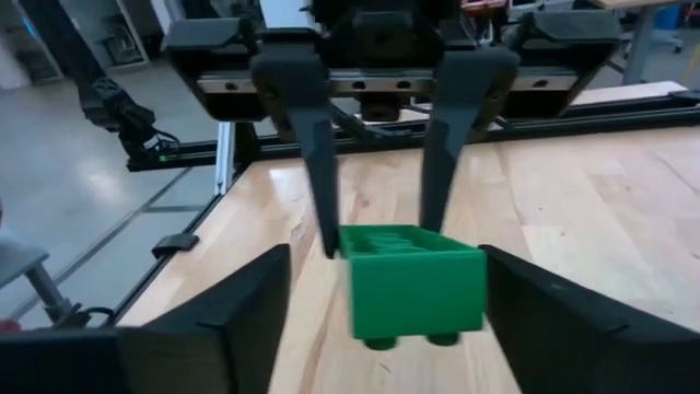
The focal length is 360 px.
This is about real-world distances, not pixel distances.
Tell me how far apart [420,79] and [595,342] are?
12.6 centimetres

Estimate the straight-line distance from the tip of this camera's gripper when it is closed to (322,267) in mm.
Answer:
278

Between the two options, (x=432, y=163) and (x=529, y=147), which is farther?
(x=529, y=147)

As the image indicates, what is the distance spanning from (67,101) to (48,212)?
381.0cm

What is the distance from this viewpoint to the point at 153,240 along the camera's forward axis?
2.002m

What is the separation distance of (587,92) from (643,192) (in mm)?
307

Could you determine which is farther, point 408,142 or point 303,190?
point 408,142

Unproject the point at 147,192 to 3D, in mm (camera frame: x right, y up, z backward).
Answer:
(-1490, 53, -2562)

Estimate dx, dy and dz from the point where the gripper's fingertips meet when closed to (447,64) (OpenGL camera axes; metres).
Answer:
(0.027, 0.071, -0.027)

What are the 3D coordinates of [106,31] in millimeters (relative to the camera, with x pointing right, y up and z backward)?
(-3272, 2247, -4676)

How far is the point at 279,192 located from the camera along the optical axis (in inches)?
20.95

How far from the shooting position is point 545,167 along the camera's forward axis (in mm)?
458

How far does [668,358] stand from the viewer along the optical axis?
0.159 ft

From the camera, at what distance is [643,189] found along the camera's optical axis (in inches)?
15.21

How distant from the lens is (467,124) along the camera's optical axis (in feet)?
0.471

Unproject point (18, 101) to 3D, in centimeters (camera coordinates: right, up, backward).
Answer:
(-453.8, 133.6, -477.2)

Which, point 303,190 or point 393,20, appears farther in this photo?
point 303,190

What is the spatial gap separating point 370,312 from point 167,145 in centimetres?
76.4

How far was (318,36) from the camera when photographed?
15.3cm

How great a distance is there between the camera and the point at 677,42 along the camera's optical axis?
9.625 ft

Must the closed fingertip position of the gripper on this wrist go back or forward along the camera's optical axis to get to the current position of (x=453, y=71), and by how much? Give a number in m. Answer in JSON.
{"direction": "forward", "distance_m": 0.027}

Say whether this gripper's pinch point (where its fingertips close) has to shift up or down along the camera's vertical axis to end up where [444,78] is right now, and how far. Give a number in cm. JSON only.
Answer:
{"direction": "up", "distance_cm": 6.6}

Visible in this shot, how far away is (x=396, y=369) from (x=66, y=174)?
3.916 meters

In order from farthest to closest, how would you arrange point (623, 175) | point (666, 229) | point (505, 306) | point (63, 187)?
point (63, 187)
point (623, 175)
point (666, 229)
point (505, 306)

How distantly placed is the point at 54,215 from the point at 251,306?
3.248m

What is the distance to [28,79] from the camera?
4907 mm

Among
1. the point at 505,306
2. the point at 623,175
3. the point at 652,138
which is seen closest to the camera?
the point at 505,306
